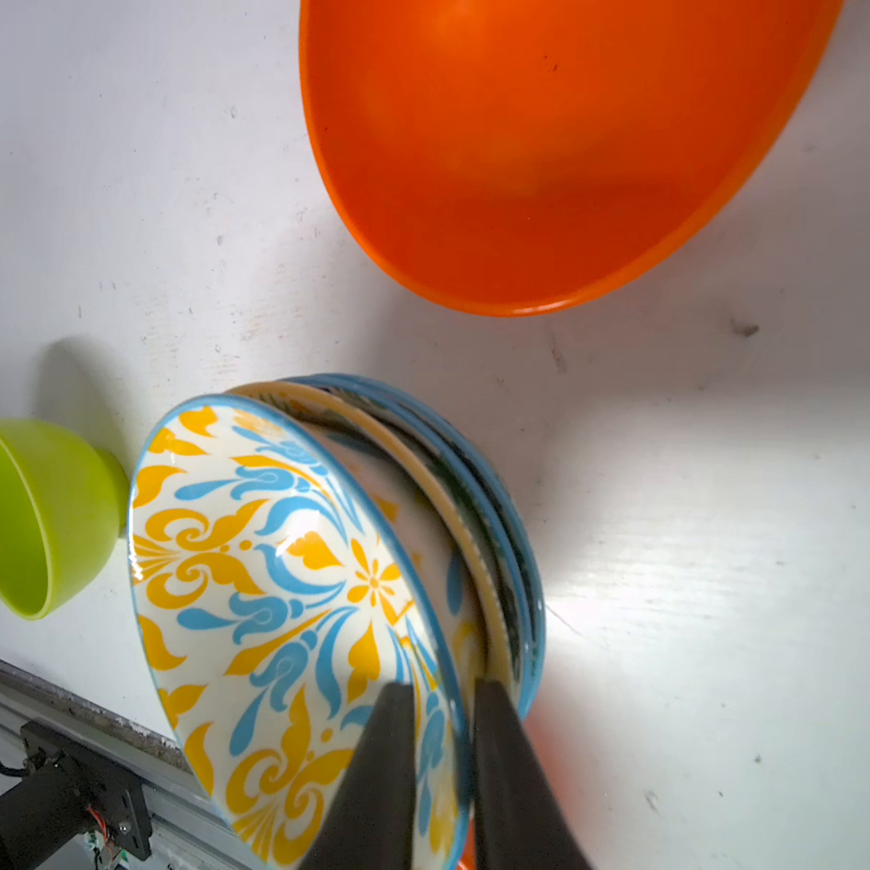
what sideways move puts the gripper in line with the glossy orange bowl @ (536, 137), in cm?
Right by 2.7 centimeters.
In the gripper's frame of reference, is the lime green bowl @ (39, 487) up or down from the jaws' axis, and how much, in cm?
Down by 4.8 centimeters.
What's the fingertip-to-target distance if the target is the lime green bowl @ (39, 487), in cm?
25.7 centimeters.
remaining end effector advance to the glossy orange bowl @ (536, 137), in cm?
10.0 centimeters.
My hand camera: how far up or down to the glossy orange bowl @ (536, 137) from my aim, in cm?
Up by 9.6 centimeters.
